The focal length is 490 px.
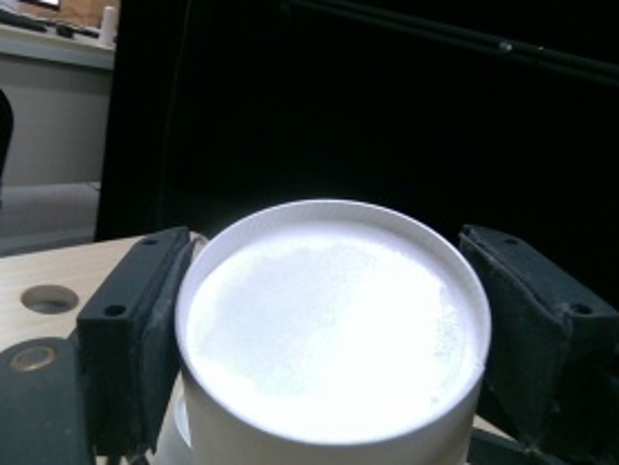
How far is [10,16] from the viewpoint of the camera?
1.418 m

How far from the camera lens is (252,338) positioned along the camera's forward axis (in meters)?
0.083

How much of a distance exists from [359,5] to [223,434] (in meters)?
1.245

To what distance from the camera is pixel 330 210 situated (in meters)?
0.102

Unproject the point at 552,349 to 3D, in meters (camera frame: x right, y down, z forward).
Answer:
(0.036, 0.017, 0.075)

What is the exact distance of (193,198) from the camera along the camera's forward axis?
1.529 m

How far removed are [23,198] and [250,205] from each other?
82.3 centimetres

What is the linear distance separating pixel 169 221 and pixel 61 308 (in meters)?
1.179

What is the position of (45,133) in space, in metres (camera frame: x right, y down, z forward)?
(-0.850, -0.318, 1.513)

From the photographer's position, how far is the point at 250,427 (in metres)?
0.069

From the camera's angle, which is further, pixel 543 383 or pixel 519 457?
pixel 519 457

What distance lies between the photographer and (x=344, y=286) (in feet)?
0.297

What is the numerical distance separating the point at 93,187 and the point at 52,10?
2.041 feet

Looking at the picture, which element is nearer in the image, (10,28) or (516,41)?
(516,41)

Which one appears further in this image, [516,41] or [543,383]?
[516,41]

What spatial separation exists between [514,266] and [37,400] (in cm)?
7.7

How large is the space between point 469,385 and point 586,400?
0.018m

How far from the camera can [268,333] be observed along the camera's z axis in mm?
84

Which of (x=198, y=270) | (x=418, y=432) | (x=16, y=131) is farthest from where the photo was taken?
(x=16, y=131)

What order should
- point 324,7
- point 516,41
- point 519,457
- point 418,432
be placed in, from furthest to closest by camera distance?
point 324,7 > point 516,41 > point 519,457 > point 418,432

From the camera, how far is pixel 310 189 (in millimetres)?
1307

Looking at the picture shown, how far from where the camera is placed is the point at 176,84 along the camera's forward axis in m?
1.389

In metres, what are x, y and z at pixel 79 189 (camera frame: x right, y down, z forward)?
(-0.856, -0.158, 1.756)
